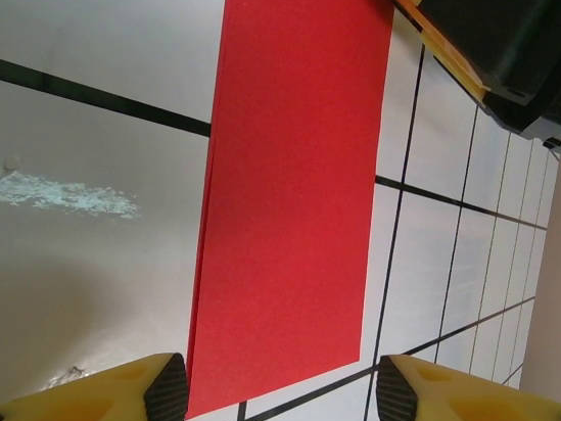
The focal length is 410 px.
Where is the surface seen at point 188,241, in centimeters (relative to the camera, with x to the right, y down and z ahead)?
(-2.7, 0.9, 11.7)

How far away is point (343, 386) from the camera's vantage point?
0.196 meters

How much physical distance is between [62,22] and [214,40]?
4.1 cm

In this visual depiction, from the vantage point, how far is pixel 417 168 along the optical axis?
0.228m

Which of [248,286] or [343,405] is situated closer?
[248,286]

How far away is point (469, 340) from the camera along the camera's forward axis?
354 mm

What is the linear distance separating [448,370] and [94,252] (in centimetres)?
8.3

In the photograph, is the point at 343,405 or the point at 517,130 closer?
the point at 517,130

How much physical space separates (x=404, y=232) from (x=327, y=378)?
9.1 centimetres

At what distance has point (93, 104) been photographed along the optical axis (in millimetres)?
93

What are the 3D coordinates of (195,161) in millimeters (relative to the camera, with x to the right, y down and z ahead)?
(-24, -14, 116)

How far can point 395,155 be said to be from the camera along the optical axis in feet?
0.679

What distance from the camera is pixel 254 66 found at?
0.129m

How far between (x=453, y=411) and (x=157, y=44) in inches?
4.06

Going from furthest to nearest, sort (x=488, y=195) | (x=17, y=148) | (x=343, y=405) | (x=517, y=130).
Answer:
(x=488, y=195), (x=343, y=405), (x=517, y=130), (x=17, y=148)

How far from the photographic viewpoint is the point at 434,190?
251 millimetres

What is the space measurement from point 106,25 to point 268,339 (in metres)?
0.112

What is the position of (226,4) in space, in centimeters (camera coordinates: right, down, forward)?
(-1.6, -5.9, 11.8)

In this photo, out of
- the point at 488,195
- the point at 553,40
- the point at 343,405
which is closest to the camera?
the point at 553,40

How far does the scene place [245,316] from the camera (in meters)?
0.138

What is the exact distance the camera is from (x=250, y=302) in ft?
0.457

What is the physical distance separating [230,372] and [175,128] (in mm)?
83

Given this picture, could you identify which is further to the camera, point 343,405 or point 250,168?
point 343,405
